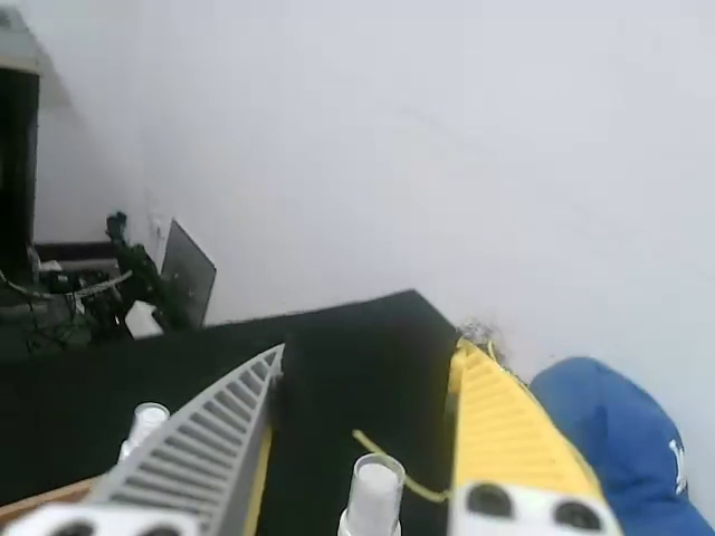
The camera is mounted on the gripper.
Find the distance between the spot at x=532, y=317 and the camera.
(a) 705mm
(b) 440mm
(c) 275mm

a

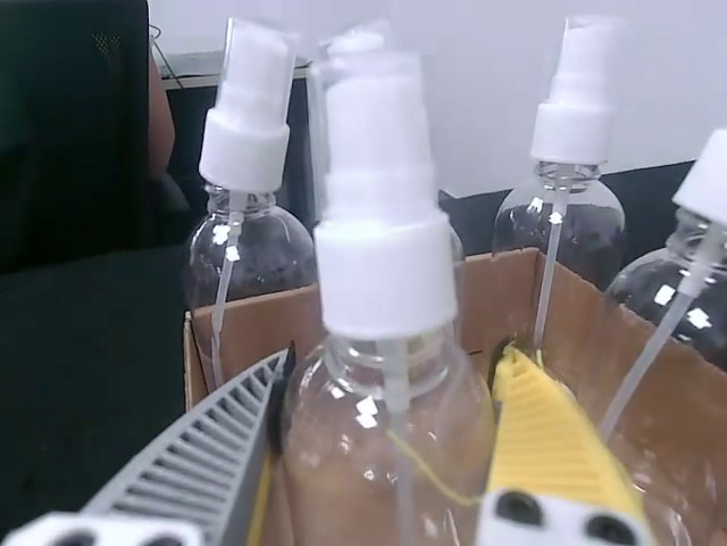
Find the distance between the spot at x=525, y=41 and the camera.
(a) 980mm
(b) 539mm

a

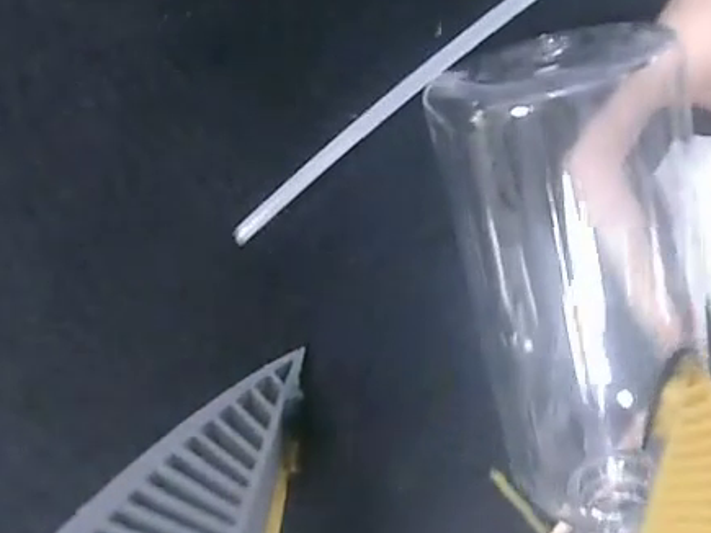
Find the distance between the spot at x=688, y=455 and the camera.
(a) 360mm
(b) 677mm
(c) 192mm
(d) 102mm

d

